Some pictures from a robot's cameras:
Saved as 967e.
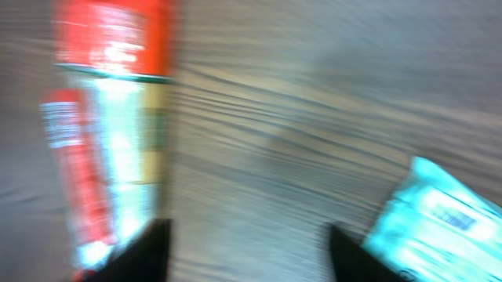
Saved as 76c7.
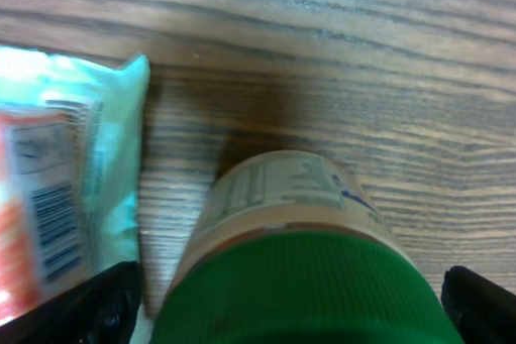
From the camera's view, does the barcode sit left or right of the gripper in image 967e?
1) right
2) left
1
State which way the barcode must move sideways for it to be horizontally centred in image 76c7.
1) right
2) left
1
